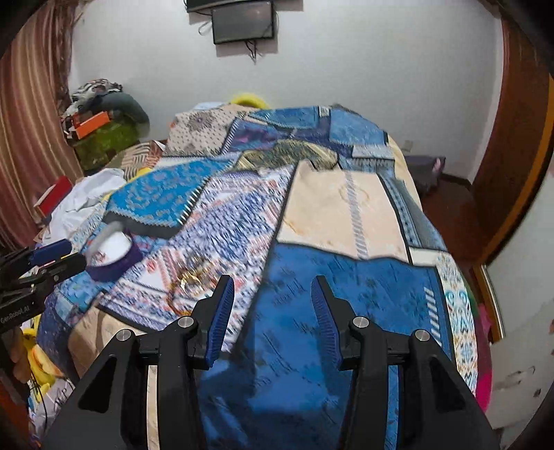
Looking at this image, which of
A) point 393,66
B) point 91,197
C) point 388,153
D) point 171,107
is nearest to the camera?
point 388,153

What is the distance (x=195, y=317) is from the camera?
0.079 m

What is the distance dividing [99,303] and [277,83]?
150.9 centimetres

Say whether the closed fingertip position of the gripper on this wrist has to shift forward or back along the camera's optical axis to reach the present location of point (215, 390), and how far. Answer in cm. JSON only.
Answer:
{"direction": "back", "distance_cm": 2.4}

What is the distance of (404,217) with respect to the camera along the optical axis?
0.275 m

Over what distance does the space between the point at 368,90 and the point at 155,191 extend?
1.467m

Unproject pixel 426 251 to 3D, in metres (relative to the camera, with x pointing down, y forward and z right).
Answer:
(0.030, 0.227, 0.208)

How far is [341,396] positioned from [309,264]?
129 millimetres

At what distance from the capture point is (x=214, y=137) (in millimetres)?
622

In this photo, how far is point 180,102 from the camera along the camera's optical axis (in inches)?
52.72

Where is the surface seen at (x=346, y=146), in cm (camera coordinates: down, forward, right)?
(-24.8, 57.9, 22.8)

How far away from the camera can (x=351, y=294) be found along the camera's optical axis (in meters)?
0.181

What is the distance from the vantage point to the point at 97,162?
1.222 metres

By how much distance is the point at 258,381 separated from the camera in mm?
113

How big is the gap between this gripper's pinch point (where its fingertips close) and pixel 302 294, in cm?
5.9

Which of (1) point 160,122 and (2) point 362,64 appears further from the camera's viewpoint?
(1) point 160,122

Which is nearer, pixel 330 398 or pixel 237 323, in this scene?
pixel 330 398

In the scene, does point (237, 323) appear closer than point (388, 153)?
Yes

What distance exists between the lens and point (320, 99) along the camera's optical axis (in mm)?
1255

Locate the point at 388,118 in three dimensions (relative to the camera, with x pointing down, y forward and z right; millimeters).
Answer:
(-815, 1247, 875)

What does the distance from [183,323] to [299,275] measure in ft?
0.451

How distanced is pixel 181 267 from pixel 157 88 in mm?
1723

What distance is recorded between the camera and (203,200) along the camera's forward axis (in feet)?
1.165

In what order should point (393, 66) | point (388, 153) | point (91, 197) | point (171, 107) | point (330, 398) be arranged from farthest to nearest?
point (171, 107) → point (393, 66) → point (91, 197) → point (388, 153) → point (330, 398)

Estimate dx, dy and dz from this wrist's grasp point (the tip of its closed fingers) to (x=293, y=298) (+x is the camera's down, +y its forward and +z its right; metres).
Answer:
(0.022, 0.044, 0.019)

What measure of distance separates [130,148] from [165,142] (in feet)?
0.878

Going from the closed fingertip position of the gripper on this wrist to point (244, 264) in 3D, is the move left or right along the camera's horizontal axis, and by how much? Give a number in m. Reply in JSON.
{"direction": "left", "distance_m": 0.026}
